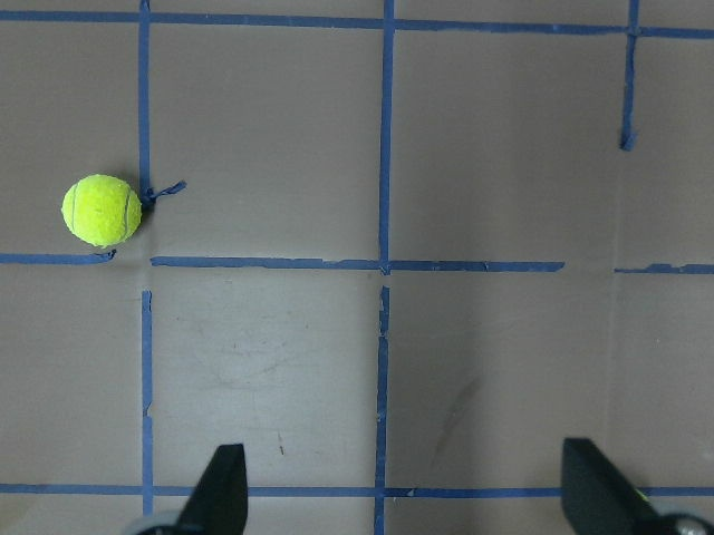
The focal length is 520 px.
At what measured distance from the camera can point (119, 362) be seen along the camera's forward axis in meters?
0.527

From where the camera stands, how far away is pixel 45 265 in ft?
1.701

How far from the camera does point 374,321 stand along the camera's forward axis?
0.531 metres

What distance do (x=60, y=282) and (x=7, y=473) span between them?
0.209 metres

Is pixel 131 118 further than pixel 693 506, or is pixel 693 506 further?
pixel 693 506

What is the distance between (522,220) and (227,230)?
0.301 metres

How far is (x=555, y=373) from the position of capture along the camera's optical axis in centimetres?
53.9

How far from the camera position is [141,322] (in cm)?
52.5

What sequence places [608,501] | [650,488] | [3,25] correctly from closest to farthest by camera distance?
[608,501] < [3,25] < [650,488]

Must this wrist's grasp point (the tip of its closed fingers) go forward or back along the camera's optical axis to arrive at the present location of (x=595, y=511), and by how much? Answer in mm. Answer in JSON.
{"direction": "back", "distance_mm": 36}

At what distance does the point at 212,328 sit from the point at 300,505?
209 millimetres

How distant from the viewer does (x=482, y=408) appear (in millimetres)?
540

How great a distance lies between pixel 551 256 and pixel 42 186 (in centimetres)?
51.8

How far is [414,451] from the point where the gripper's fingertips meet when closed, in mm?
407

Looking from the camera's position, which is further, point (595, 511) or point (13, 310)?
point (13, 310)

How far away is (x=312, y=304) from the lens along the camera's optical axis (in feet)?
1.733

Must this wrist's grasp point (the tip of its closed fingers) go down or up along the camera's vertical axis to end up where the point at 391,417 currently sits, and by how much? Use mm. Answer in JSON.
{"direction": "down", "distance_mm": 99}

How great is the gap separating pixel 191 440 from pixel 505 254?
0.378m

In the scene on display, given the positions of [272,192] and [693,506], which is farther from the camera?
[693,506]

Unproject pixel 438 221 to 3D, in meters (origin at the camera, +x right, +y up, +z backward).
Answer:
(0.079, 0.046, -0.526)

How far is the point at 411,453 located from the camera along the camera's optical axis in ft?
1.776

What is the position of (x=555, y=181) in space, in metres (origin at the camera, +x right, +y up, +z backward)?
(0.197, 0.087, -0.526)

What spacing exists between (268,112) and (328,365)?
263 mm

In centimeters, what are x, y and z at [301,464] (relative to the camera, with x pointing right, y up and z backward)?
(-6.3, -20.7, -53.9)

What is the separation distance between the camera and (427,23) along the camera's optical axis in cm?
51.2

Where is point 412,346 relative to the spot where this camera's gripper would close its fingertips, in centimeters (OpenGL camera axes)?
(4.0, -2.4, -37.3)

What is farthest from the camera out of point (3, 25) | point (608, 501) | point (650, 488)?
point (650, 488)
